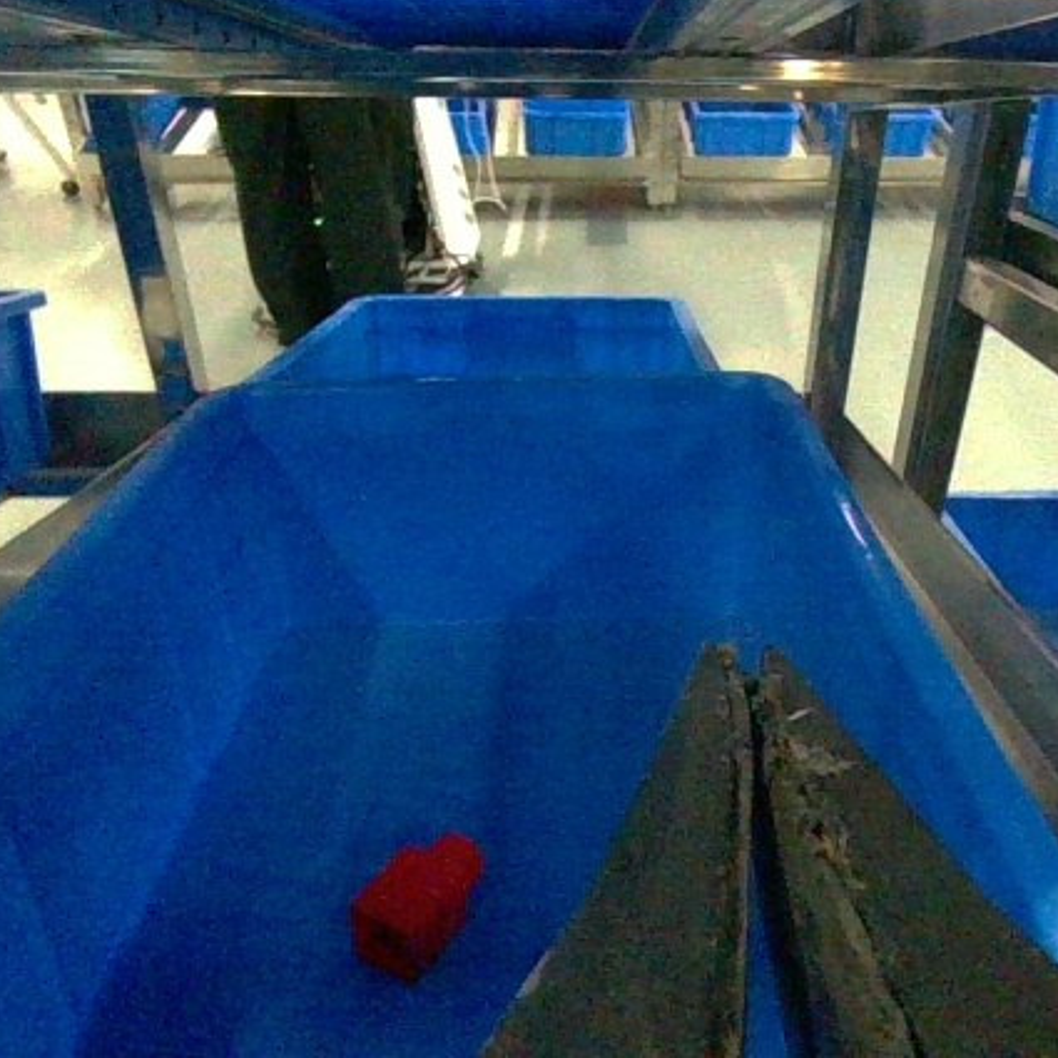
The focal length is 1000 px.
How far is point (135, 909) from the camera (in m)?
0.420
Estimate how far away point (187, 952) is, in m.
0.414
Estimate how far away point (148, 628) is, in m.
0.437
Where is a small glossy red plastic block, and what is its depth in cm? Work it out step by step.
Location: (411, 909)
Endpoints: (384, 870), (454, 933)
Apparent size = sqrt((454 - 384)^2 + (933 - 870)^2) = 94 px
True size ≈ 3.9 cm
Distance from the camera = focal length * true size / apparent size = 1000 * 3.9 / 94 = 41.5 cm
